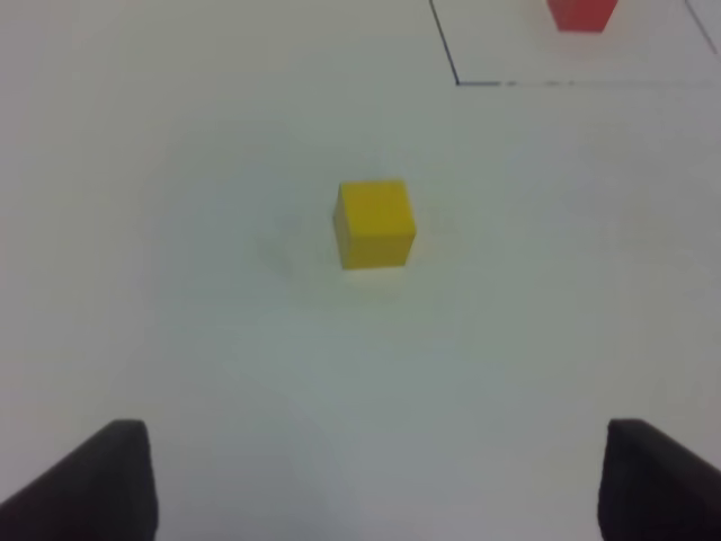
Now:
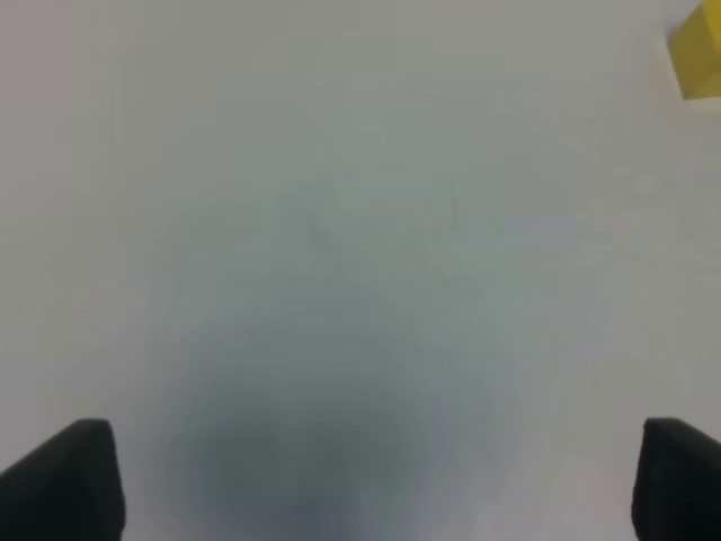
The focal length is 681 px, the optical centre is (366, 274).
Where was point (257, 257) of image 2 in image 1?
[227, 276]
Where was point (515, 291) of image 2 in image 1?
[459, 316]
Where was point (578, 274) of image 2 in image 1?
[514, 306]
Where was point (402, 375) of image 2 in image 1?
[355, 380]
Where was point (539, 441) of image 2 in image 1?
[481, 443]
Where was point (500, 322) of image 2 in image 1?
[446, 341]
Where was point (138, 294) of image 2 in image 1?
[113, 300]
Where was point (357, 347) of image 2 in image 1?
[314, 354]
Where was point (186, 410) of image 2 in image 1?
[148, 401]
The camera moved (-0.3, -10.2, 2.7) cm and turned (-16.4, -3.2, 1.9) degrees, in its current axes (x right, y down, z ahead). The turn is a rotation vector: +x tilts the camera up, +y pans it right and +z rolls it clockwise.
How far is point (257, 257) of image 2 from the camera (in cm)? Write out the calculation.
Same point in image 1: (227, 276)
Lens distortion: small
With the camera's turn undone = (227, 276) rotated by (16.4, 3.2, -1.9) degrees = (259, 81)
Parallax in y = 81 - 257 = -176 px
Pixels from centre = 81 - 274 = -193 px
Depth = (focal length * move down - pixels from centre * move ahead) / parallax = (681 * (-10.2) - (-193) * 2.7) / (-176) = (-6946.2 - (-521.1)) / (-176) = -6425.1 / (-176) = 36.5 cm
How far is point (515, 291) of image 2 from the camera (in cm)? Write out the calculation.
Same point in image 1: (459, 316)
Lens distortion: small
With the camera's turn undone = (459, 316) rotated by (16.4, 3.2, -1.9) degrees = (499, 114)
Parallax in y = 114 - 291 = -177 px
Pixels from centre = 114 - 274 = -160 px
Depth = (focal length * move down - pixels from centre * move ahead) / parallax = (681 * (-10.2) - (-160) * 2.7) / (-177) = (-6946.2 - (-432)) / (-177) = -6514.2 / (-177) = 36.8 cm
